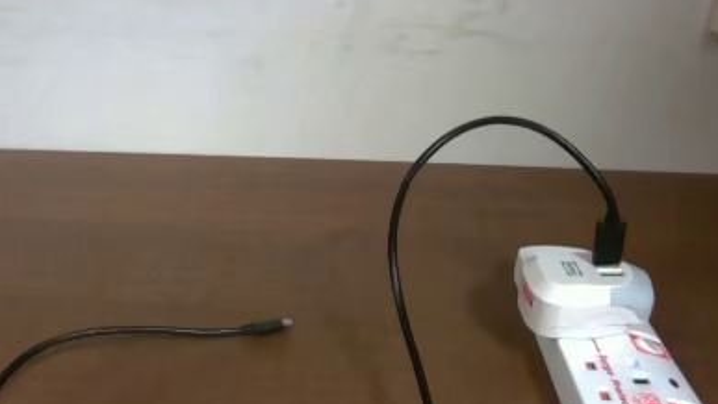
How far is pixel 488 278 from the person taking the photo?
17.61 inches

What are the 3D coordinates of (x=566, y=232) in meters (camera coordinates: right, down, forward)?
(0.173, 0.026, 0.515)

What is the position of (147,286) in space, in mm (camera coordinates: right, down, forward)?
(-149, 60, 414)

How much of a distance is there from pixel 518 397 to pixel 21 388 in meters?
0.280

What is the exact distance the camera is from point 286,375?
34.4 cm

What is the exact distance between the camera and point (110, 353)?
1.151 feet

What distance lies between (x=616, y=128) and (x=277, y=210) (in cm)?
35.3

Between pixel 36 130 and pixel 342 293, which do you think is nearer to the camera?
pixel 342 293

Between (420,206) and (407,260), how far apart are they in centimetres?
9.3

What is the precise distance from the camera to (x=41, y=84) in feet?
1.924

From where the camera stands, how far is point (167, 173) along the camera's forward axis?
583 millimetres

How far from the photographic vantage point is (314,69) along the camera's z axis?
0.589 meters

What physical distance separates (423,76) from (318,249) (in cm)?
22.1

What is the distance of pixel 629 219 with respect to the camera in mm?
544

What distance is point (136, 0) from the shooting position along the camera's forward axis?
55.5cm

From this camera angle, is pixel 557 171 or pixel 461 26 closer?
pixel 461 26

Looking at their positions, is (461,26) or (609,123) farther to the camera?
(609,123)

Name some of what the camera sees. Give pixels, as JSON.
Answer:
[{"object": "cable", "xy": [409, 332]}]
